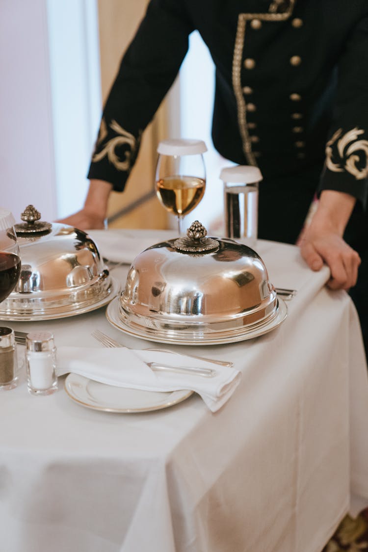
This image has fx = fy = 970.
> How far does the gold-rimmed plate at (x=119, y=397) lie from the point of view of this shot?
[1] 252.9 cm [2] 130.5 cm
[2]
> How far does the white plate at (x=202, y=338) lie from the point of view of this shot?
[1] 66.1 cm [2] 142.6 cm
[2]
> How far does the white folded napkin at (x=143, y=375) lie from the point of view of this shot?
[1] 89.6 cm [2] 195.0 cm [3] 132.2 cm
[3]
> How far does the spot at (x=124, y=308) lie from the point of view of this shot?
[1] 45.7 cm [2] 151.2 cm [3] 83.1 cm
[2]
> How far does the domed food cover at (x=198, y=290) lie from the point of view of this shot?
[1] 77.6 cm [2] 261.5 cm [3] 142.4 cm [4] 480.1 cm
[3]
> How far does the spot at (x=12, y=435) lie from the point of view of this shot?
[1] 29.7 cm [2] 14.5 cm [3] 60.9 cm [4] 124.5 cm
[4]
